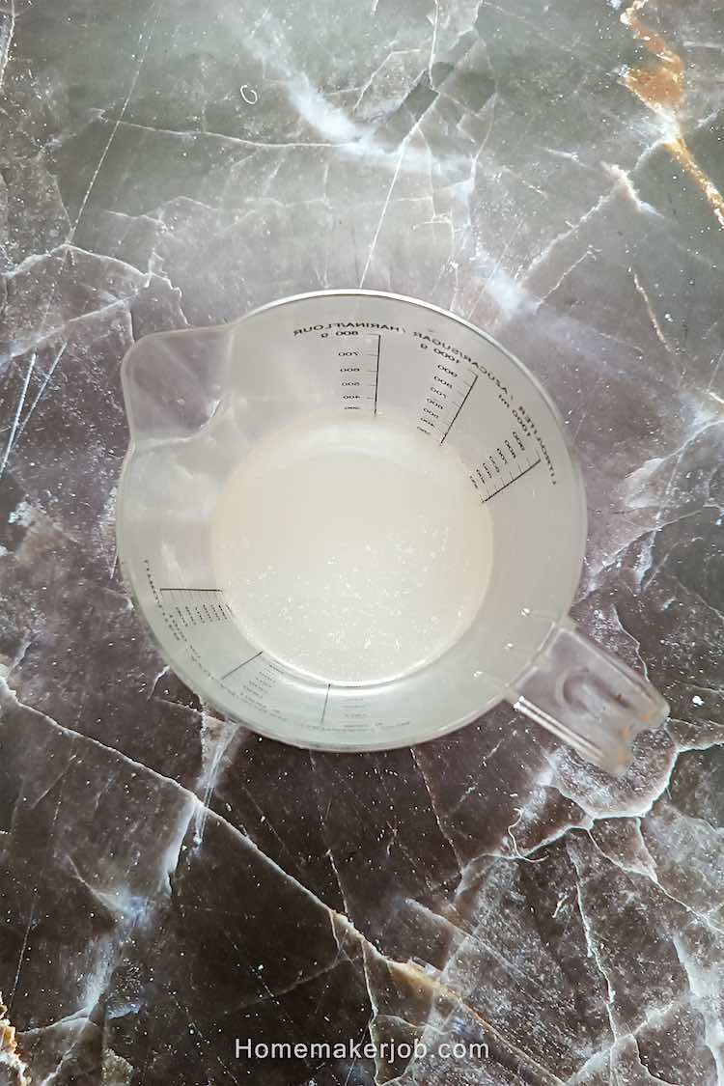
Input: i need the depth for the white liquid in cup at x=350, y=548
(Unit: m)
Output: 0.366
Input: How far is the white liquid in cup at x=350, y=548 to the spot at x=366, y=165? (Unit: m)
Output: 0.131
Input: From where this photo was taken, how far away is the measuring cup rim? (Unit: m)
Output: 0.340
